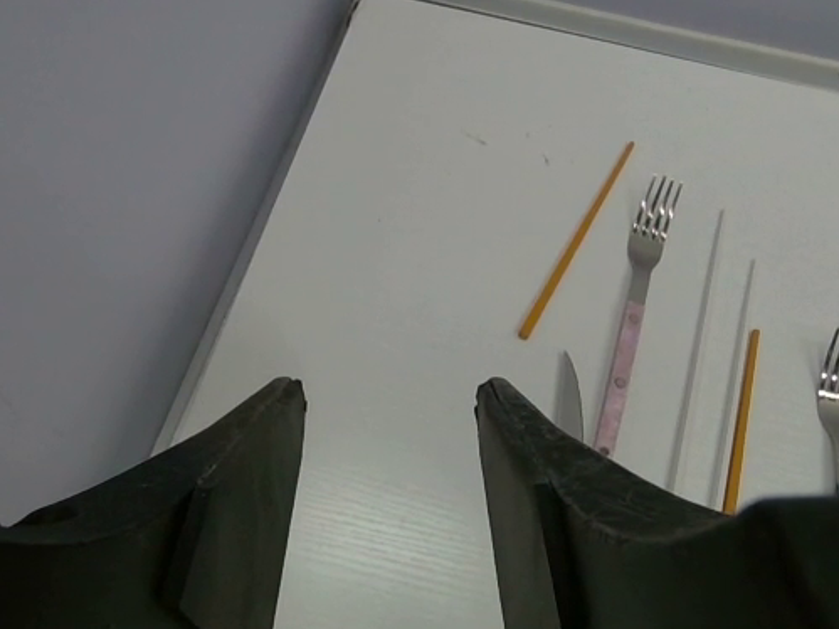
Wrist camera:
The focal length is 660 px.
Operator check: the orange chopstick near (x=602, y=194) left or right of TCP?
right
Please say if the fork near (x=654, y=214) is on the left or right of the tool.
right
How far away along the pointing direction is the fork near (x=654, y=214) from the gripper fingertips?
27.1 centimetres
